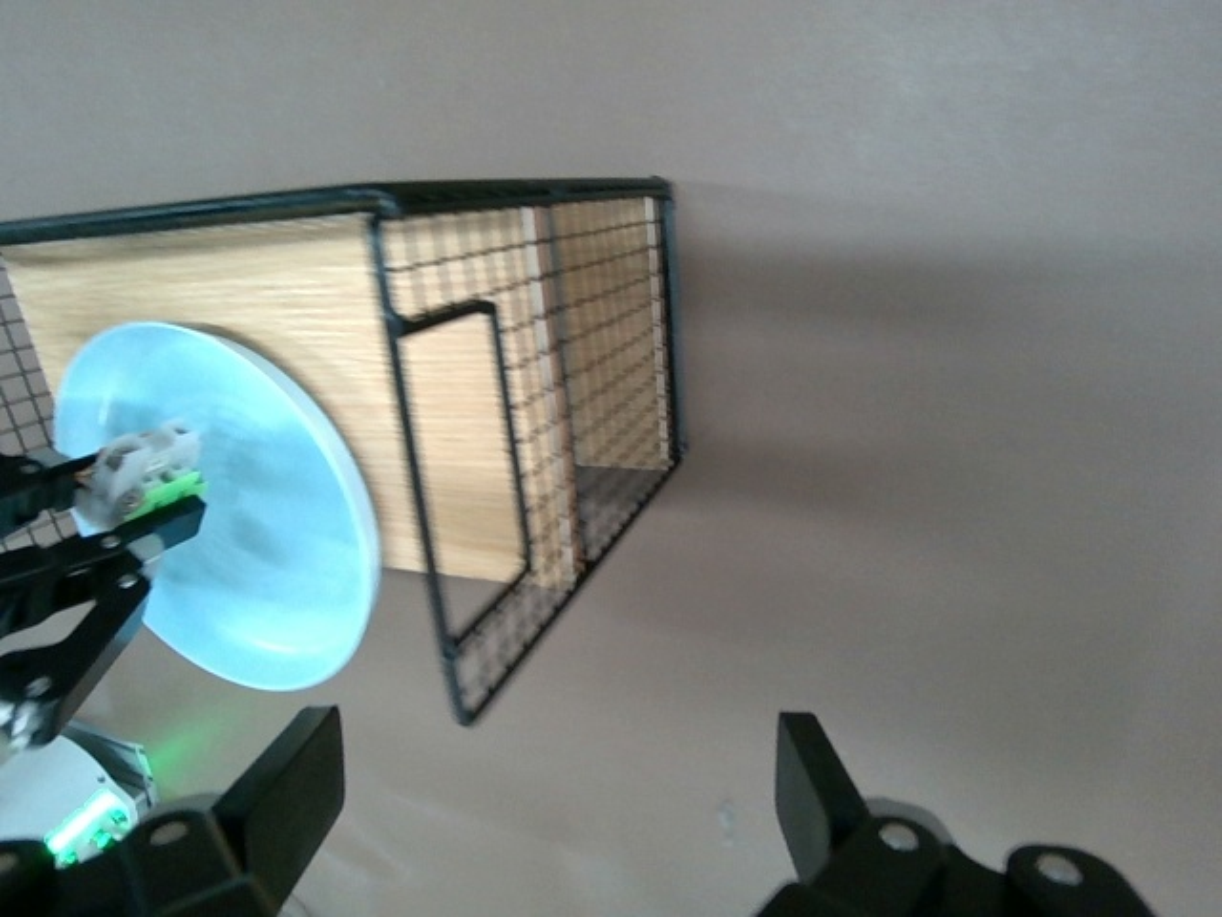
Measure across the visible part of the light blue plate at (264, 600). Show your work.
True size ≈ 18.0 cm
Edges: (138, 323), (321, 680)
Size in the image = √((321 - 138)² + (680 - 323)²) = 401 px
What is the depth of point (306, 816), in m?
0.132
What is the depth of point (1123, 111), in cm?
31.2
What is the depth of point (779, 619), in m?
0.459
